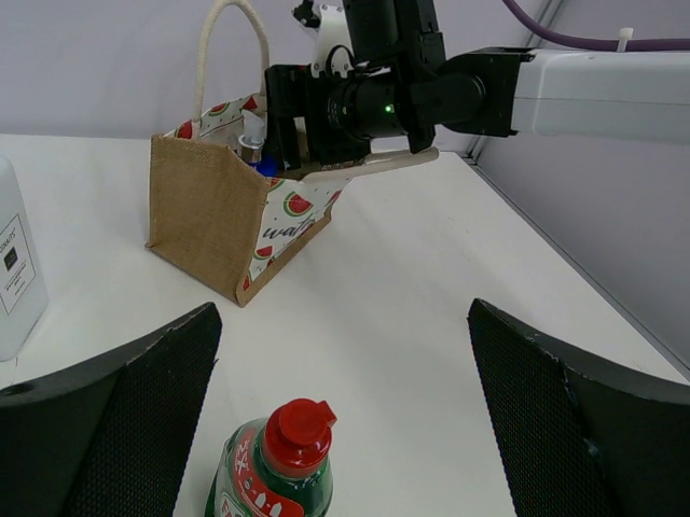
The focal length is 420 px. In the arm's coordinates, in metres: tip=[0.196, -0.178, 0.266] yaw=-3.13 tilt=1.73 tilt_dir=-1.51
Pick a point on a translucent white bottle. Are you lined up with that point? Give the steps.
Translucent white bottle: at (23, 285)
Spot straight below the gripper: (307, 400)
Offset right in the picture ≈ -0.222 m
Offset up in the picture ≈ 0.148 m
Picture right, in the arm's axes = (cos(yaw), sin(yaw)) = (cos(-3.13), sin(-3.13)) = (-1.000, -0.012)
Picture up, in the arm's axes = (-sin(yaw), cos(yaw)) = (0.012, -1.000)
Move = offset right · picture right + offset up · picture up = -0.222 · (-1.000, -0.012) + 0.148 · (0.012, -1.000) = (0.224, -0.145) m
Goal = tip + move = (0.196, -0.178) + (0.224, -0.145) = (0.420, -0.323) m
Length of the move = √(0.224² + (-0.145)²) = 0.267 m
Lined up (within 0.02 m)? 0.267 ≥ 0.02, so no
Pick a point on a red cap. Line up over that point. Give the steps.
Red cap: at (295, 446)
Spot straight below the gripper: (307, 400)
Offset right in the picture ≈ -0.002 m
Offset up in the picture ≈ -0.020 m
Picture right, in the arm's axes = (cos(yaw), sin(yaw)) = (cos(-3.13), sin(-3.13)) = (-1.000, -0.012)
Picture up, in the arm's axes = (-sin(yaw), cos(yaw)) = (0.012, -1.000)
Move = offset right · picture right + offset up · picture up = -0.002 · (-1.000, -0.012) + (-0.020) · (0.012, -1.000) = (0.002, 0.020) m
Goal = tip + move = (0.196, -0.178) + (0.002, 0.020) = (0.198, -0.158) m
Length of the move = √(0.002² + 0.020²) = 0.02010 m
Lined up before moving (within 0.02 m)? 0.02010 ≥ 0.02, so no
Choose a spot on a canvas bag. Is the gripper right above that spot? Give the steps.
Canvas bag: at (229, 225)
Spot straight below the gripper: (307, 400)
Offset right in the picture ≈ -0.076 m
Offset up in the picture ≈ 0.244 m
Picture right, in the arm's axes = (cos(yaw), sin(yaw)) = (cos(-3.13), sin(-3.13)) = (-1.000, -0.012)
Picture up, in the arm's axes = (-sin(yaw), cos(yaw)) = (0.012, -1.000)
Move = offset right · picture right + offset up · picture up = -0.076 · (-1.000, -0.012) + 0.244 · (0.012, -1.000) = (0.079, -0.243) m
Goal = tip + move = (0.196, -0.178) + (0.079, -0.243) = (0.275, -0.421) m
Length of the move = √(0.079² + (-0.243)²) = 0.256 m
Lined up (within 0.02 m)? 0.256 ≥ 0.02, so no
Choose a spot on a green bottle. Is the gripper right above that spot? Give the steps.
Green bottle: at (274, 469)
Spot straight below the gripper: (307, 400)
Offset right in the picture ≈ -0.008 m
Offset up in the picture ≈ -0.023 m
Picture right, in the arm's axes = (cos(yaw), sin(yaw)) = (cos(-3.13), sin(-3.13)) = (-1.000, -0.012)
Picture up, in the arm's axes = (-sin(yaw), cos(yaw)) = (0.012, -1.000)
Move = offset right · picture right + offset up · picture up = -0.008 · (-1.000, -0.012) + (-0.023) · (0.012, -1.000) = (0.008, 0.023) m
Goal = tip + move = (0.196, -0.178) + (0.008, 0.023) = (0.204, -0.155) m
Length of the move = √(0.008² + 0.023²) = 0.024 m
Lined up (within 0.02 m)? 0.024 ≥ 0.02, so no
